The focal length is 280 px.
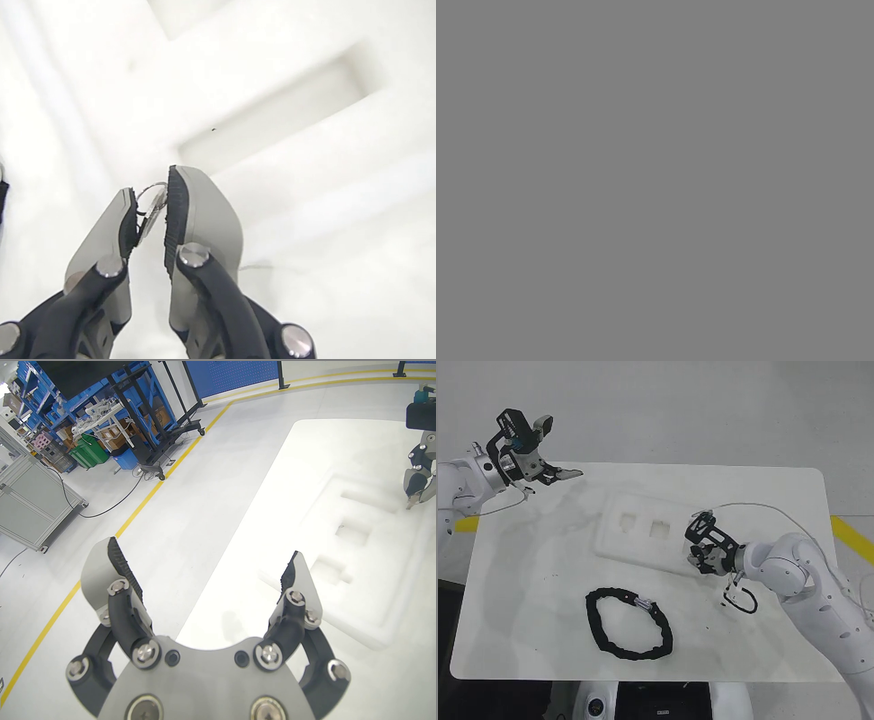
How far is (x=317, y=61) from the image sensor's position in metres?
0.140

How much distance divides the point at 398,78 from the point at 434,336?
14.7 cm

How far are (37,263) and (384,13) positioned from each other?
269mm

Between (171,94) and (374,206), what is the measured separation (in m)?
0.113

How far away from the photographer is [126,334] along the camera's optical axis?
0.642ft

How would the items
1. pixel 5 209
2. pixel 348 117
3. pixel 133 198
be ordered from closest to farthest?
pixel 133 198 < pixel 348 117 < pixel 5 209

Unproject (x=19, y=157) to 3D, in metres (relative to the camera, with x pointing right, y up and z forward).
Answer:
(-0.155, 0.018, 0.194)

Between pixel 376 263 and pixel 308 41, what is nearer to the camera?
pixel 308 41

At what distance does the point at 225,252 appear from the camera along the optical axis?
0.324 feet

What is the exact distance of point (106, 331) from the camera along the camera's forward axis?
0.076 meters

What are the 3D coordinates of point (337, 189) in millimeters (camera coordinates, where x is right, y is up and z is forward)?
(54, -5, 143)

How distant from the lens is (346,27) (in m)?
0.141

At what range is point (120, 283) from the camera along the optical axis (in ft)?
0.253

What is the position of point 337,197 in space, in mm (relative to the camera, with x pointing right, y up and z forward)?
(55, -9, 144)

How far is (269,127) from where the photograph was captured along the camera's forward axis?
15.1cm

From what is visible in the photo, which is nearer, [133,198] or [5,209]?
[133,198]

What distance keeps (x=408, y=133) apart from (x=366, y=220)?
5.4cm

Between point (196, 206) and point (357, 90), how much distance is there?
0.315 ft

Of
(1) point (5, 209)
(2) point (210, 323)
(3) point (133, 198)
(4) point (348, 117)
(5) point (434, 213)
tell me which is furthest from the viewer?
(1) point (5, 209)

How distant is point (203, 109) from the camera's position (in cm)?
14.5

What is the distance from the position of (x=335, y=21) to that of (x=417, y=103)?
5.2cm

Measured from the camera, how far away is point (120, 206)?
0.109m

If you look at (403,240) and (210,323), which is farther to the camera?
(403,240)
